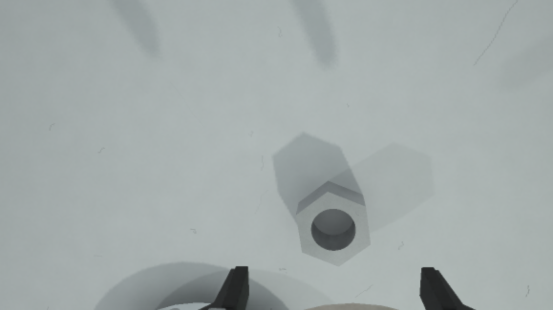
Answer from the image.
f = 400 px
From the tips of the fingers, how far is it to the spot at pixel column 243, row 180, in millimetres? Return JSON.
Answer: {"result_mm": 90}
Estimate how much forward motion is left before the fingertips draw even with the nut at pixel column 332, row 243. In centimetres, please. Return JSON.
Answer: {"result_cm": 5.5}
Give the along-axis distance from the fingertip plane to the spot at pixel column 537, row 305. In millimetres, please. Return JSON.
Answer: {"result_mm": 61}
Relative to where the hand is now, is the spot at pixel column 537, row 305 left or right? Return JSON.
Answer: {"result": "right"}
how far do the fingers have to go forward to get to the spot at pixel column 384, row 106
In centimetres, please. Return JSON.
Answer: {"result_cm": 6.8}
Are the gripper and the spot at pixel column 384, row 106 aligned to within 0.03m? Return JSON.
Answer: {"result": false}
